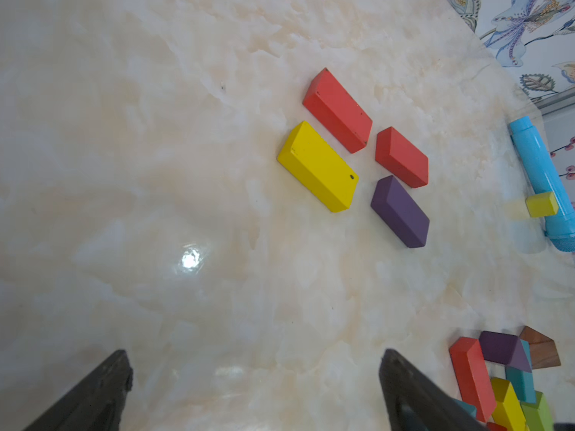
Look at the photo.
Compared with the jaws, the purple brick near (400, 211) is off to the right.
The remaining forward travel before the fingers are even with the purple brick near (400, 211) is 13.2 cm.
